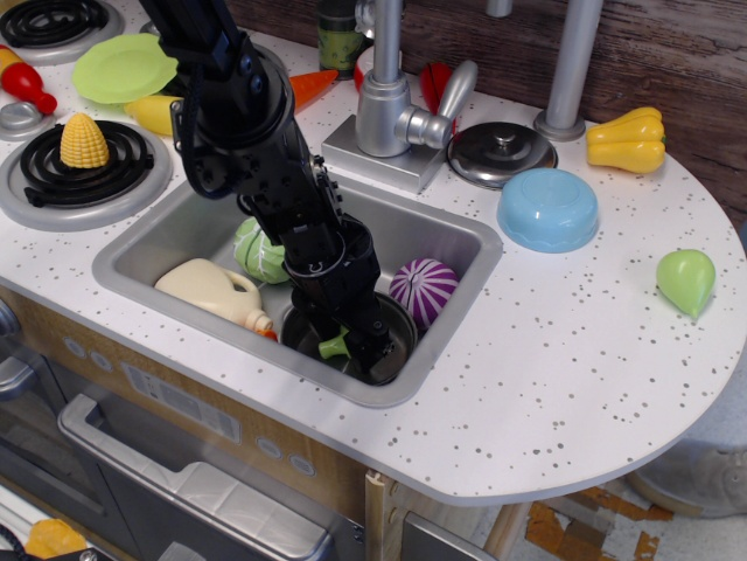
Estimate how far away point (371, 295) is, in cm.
47.3
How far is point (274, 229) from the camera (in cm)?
43.2
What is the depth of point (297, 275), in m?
0.440
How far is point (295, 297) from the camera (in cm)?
50.5
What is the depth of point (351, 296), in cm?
47.5
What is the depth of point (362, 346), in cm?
47.4
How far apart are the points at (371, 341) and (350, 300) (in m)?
0.031
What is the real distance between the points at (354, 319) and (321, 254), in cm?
5.4
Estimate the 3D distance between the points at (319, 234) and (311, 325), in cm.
11.8
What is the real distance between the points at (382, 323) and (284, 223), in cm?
9.3
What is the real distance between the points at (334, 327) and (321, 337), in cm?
1.3
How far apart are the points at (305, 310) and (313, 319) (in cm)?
1.5
